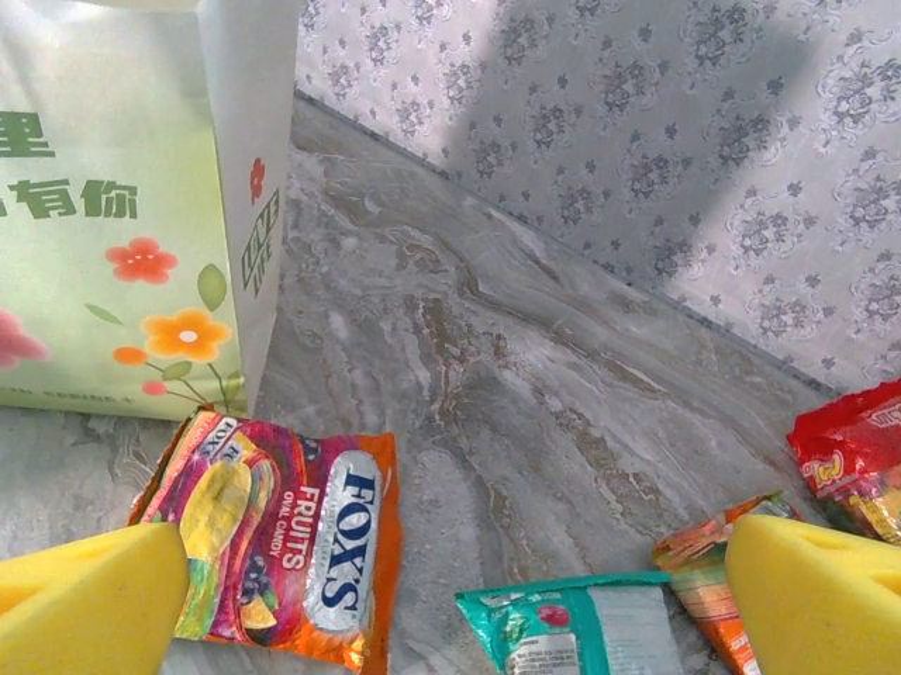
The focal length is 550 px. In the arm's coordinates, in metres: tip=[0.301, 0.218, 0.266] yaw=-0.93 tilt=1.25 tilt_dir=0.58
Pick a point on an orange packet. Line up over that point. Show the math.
Orange packet: pixel (690, 554)
Where the gripper would land: below the image
Error right in the image ~ 0.194 m
Error up in the image ~ 0.113 m
Image right, in the arm's axes = (cos(yaw), sin(yaw)) = (cos(-0.93), sin(-0.93)) = (0.598, -0.802)
Image up, in the arm's axes = (-sin(yaw), cos(yaw)) = (0.802, 0.598)
Move = error right * image right + error up * image up = 0.194 * (0.598, -0.802) + 0.113 * (0.802, 0.598) = (0.207, -0.088) m
New position = tip + move = (0.301, 0.218) + (0.207, -0.088) = (0.508, 0.130) m
Length of the move = sqrt(0.207**2 + (-0.088)**2) = 0.225 m
Lined up already (within 0.02 m)? 0.225 >= 0.02, so no
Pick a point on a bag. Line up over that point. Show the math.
Bag: pixel (145, 108)
Where the gripper would land: below the image
Error right in the image ~ -0.115 m
Error up in the image ~ 0.167 m
Image right, in the arm's axes = (cos(yaw), sin(yaw)) = (cos(-0.93), sin(-0.93)) = (0.598, -0.802)
Image up, in the arm's axes = (-sin(yaw), cos(yaw)) = (0.802, 0.598)
Move = error right * image right + error up * image up = -0.115 * (0.598, -0.802) + 0.167 * (0.802, 0.598) = (0.065, 0.192) m
New position = tip + move = (0.301, 0.218) + (0.065, 0.192) = (0.366, 0.410) m
Length of the move = sqrt(0.065**2 + 0.192**2) = 0.203 m
Lined up already (within 0.02 m)? 0.203 >= 0.02, so no
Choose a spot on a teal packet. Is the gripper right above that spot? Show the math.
Teal packet: pixel (601, 625)
Where the gripper would land: below the image
Error right in the image ~ 0.115 m
Error up in the image ~ 0.061 m
Image right, in the arm's axes = (cos(yaw), sin(yaw)) = (cos(-0.93), sin(-0.93)) = (0.598, -0.802)
Image up, in the arm's axes = (-sin(yaw), cos(yaw)) = (0.802, 0.598)
Move = error right * image right + error up * image up = 0.115 * (0.598, -0.802) + 0.061 * (0.802, 0.598) = (0.118, -0.056) m
New position = tip + move = (0.301, 0.218) + (0.118, -0.056) = (0.419, 0.162) m
Length of the move = sqrt(0.118**2 + (-0.056)**2) = 0.131 m
Lined up (within 0.02 m)? 0.131 >= 0.02, so no
